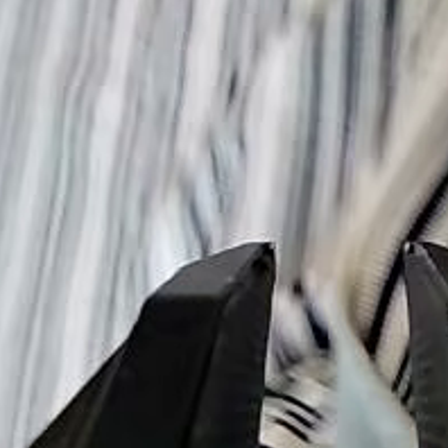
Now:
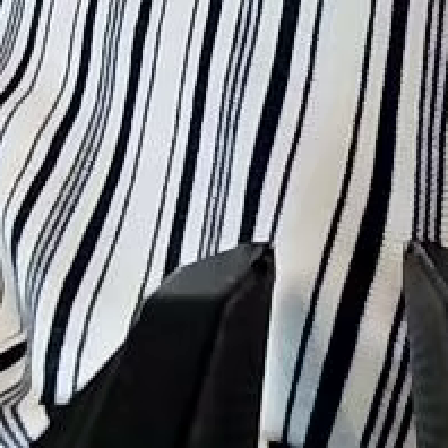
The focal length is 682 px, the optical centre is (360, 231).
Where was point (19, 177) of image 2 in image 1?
hidden
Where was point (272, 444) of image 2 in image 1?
out of view
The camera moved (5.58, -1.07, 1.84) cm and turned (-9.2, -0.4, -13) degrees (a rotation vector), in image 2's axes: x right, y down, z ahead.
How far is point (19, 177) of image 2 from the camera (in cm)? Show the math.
Same point in image 1: hidden, so can't triangulate
Estimated depth ~ 15.5 cm
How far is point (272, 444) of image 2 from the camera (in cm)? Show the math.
Same point in image 1: out of view, so can't triangulate
Estimated depth ~ 11.4 cm
